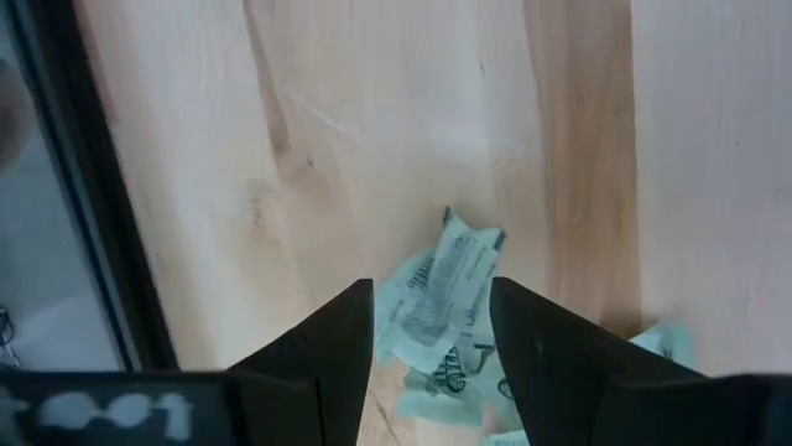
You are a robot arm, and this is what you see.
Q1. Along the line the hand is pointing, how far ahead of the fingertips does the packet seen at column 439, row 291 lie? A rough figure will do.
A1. 2 centimetres

